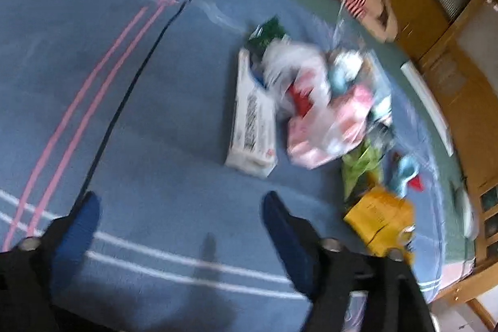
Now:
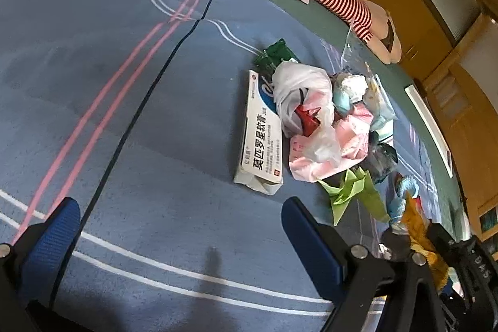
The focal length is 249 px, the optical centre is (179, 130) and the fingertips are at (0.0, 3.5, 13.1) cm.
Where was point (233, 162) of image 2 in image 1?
[224, 144]
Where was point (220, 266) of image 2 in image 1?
[215, 252]
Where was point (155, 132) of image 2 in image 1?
[144, 117]
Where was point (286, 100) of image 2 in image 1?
[278, 80]
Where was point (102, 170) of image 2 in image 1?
[91, 158]
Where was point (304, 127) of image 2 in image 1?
[297, 107]
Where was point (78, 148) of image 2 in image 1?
[67, 138]
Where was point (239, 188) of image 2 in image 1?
[232, 171]
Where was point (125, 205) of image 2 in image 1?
[117, 193]
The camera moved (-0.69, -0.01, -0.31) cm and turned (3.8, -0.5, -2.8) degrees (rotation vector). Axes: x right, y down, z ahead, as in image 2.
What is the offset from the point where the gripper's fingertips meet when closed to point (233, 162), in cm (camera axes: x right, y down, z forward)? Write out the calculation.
Same point in image 1: (224, 144)
Lens distortion: small
Without the rotation = (224, 144) rotated by (-3.8, 0.5, 2.8) degrees = (225, 163)
Parallax in x = 225 - 233 = -8 px, too small to triangulate
Depth ≈ 20.9 cm
Right of the camera = (x - centre x) * depth / focal length = (233 - 179) * 20.9 / 249 = 4.5 cm
Down from the camera = (y - centre y) * depth / focal length = (162 - 130) * 20.9 / 249 = 2.7 cm
Offset = (right, down, depth) - fingertips = (4.5, 2.7, 20.9) - (0.0, 3.5, 13.1) = (4.5, -0.8, 7.8) cm
Would the fingertips close on that exact spot? no
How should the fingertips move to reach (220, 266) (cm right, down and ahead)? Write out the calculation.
Same point in image 1: (215, 252)
Lens distortion: too large to triangulate
Depth ≈ 15.5 cm
Right of the camera ≈ 2.9 cm
Down from the camera ≈ 9.6 cm
Offset = (right, down, depth) - fingertips = (2.9, 9.6, 15.5) - (0.0, 3.5, 13.1) = (2.9, 6.1, 2.4) cm
Would the fingertips close on that exact spot? no
